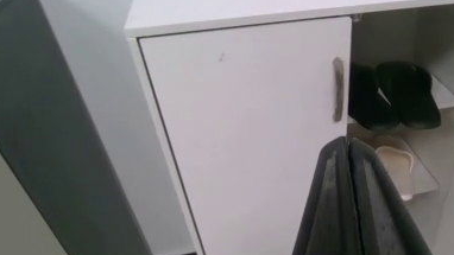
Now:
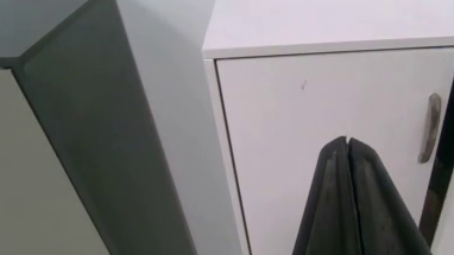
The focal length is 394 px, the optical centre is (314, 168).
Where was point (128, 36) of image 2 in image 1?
[55, 31]
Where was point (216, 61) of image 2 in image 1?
[139, 39]
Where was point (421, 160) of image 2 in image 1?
[335, 120]
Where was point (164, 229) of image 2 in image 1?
[110, 219]
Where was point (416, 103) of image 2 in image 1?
[322, 68]
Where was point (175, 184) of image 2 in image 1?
[118, 177]
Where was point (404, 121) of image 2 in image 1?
[315, 85]
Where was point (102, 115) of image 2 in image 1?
[35, 106]
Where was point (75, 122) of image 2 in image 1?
[8, 110]
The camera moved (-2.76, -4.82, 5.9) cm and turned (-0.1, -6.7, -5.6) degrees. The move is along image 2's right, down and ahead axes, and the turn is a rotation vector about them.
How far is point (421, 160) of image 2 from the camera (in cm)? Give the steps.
Match in image 1: (335, 120)
Lens distortion: small
With the camera's turn undone = (335, 120) rotated by (0.1, 6.7, 5.6) degrees = (386, 123)
Parallax in y = 123 - 160 = -37 px
Pixels from centre = 123 - 168 = -45 px
Depth = (focal length * move down - pixels from centre * move ahead) / parallax = (394 * (-4.82) - (-45) * 5.9) / (-37) = (-1899.08 - (-265.5)) / (-37) = -1633.58 / (-37) = 44.2 cm
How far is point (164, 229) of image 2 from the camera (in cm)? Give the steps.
Match in image 1: (110, 219)
Lens distortion: small
With the camera's turn undone = (110, 219) rotated by (0.1, 6.7, 5.6) degrees = (162, 199)
Parallax in y = 199 - 229 = -30 px
Pixels from centre = 199 - 168 = 31 px
Depth = (focal length * move down - pixels from centre * move ahead) / parallax = (394 * (-4.82) - 31 * 5.9) / (-30) = (-1899.08 - 182.9) / (-30) = -2081.98 / (-30) = 69.4 cm
